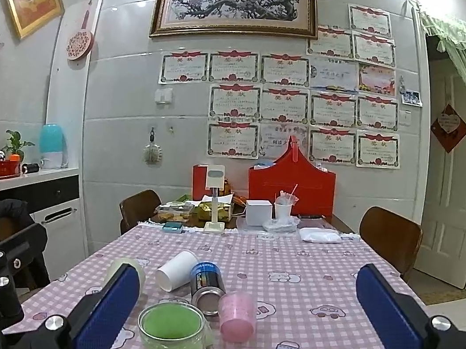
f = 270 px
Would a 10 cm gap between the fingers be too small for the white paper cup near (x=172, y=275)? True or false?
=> False.
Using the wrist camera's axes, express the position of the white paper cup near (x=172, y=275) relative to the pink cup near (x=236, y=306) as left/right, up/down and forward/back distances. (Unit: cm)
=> left 13.5, up 1.2, forward 11.8
